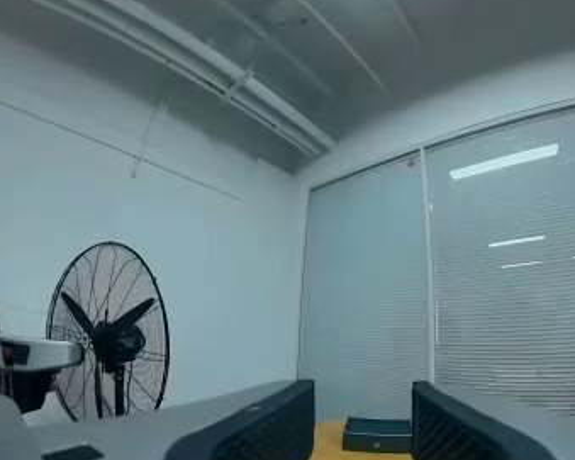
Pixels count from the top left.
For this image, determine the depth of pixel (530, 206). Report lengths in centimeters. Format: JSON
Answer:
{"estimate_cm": 94.8}
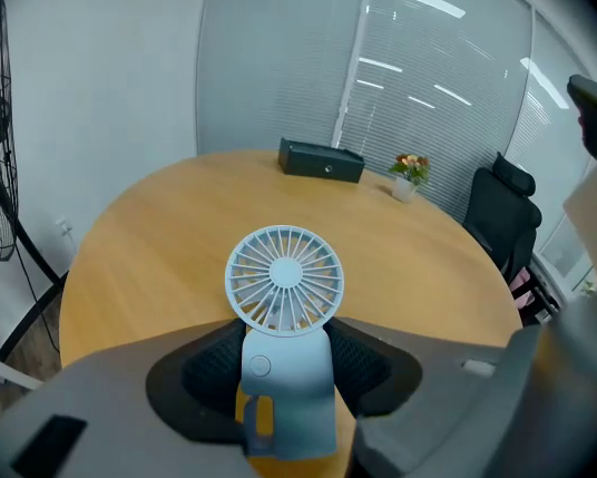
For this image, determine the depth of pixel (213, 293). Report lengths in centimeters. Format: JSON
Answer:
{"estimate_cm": 14.7}
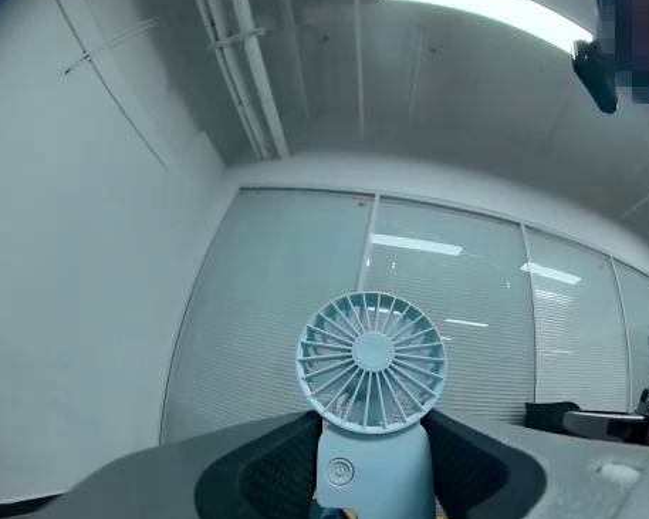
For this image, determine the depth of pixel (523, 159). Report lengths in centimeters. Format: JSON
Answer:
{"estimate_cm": 156.2}
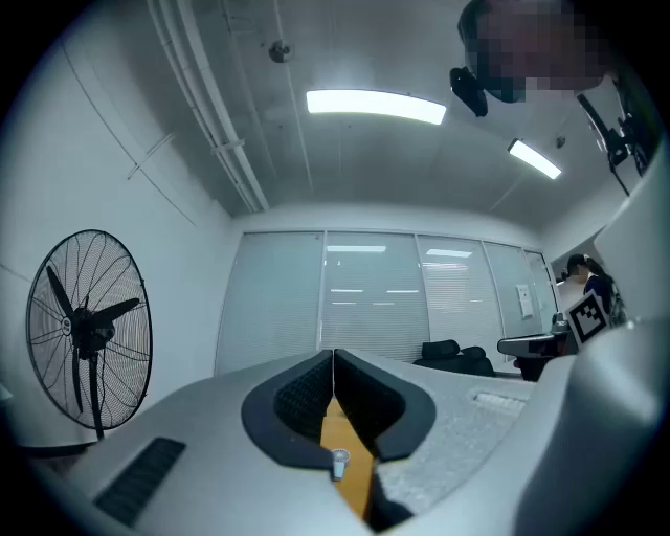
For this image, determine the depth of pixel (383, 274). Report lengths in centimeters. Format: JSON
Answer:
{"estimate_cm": 166.4}
